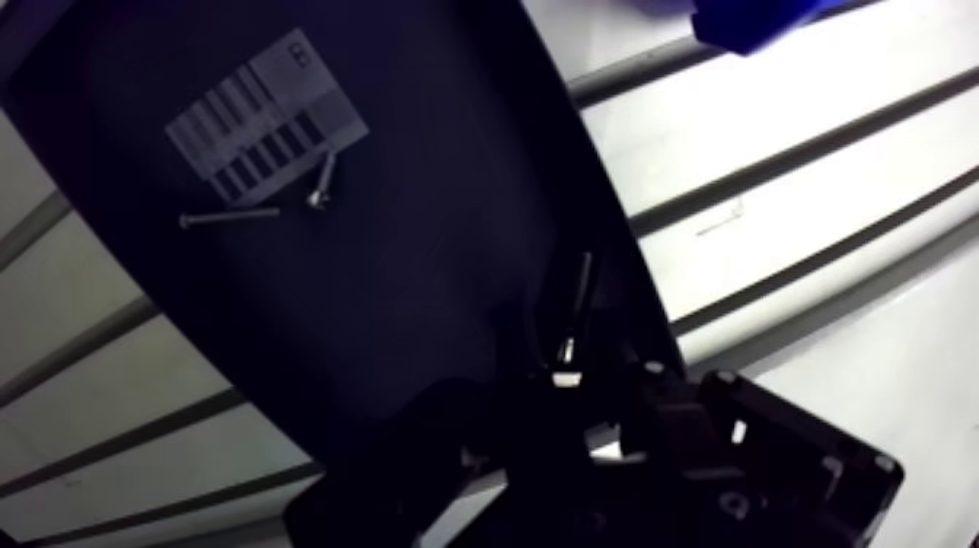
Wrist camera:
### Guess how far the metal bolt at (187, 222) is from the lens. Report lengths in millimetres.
Roughly 151 millimeters from the viewpoint.

